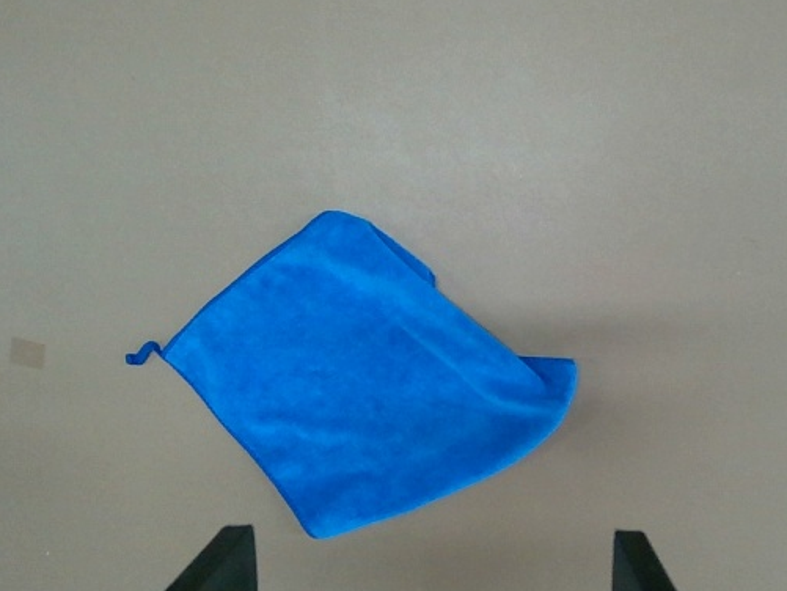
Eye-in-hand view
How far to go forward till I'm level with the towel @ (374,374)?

approx. 38.8 cm

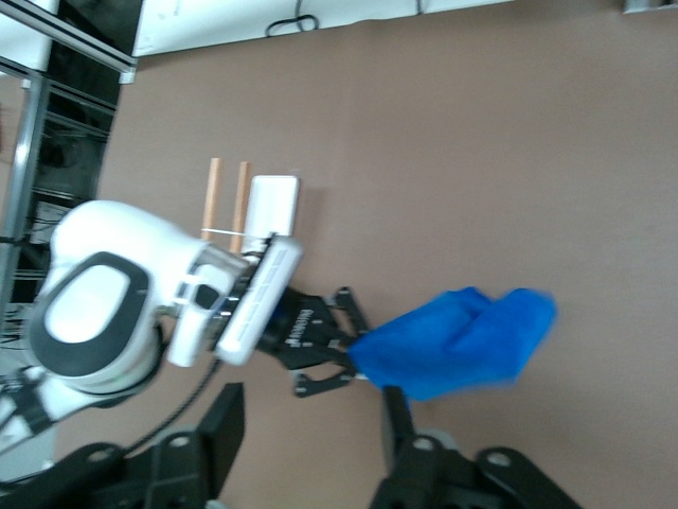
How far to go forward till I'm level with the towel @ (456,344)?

approx. 24.1 cm

